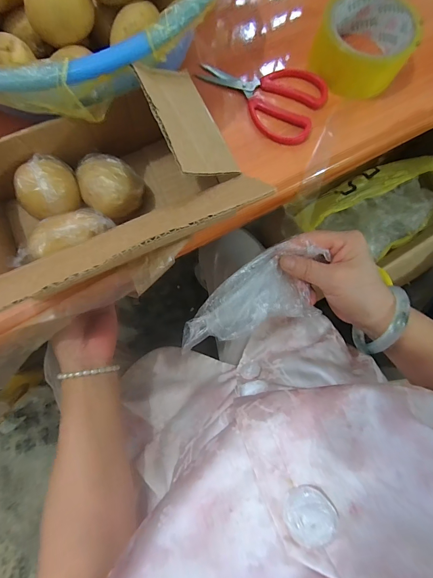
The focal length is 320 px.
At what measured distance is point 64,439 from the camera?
320 mm

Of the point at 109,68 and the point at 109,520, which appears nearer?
the point at 109,68

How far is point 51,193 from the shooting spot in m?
0.260

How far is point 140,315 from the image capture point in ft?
3.171

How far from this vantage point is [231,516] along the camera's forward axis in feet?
0.657

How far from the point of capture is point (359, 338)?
1.116 ft

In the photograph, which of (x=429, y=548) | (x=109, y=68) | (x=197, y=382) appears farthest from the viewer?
(x=197, y=382)

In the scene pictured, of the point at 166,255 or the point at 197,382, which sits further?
the point at 197,382

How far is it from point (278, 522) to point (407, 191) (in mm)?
555

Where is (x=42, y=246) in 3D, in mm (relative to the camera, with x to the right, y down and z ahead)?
(-143, -36, 252)

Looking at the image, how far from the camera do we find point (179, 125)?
8.99 inches

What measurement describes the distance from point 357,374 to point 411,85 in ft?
1.128

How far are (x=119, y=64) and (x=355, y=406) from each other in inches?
11.55

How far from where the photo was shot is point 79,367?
342mm

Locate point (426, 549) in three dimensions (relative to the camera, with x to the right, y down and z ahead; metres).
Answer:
(0.104, 0.129, 0.166)

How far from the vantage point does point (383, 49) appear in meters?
0.358

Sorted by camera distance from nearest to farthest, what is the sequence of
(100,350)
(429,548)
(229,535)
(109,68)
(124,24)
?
(429,548) < (229,535) < (109,68) < (124,24) < (100,350)

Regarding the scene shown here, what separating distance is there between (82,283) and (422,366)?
0.329 metres

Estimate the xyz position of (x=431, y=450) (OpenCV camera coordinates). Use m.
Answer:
(0.121, 0.091, 0.187)

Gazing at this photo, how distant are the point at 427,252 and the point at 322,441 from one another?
42.0 cm

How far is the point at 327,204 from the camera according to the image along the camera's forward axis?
1.684 ft

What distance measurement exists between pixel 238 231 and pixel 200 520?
399mm
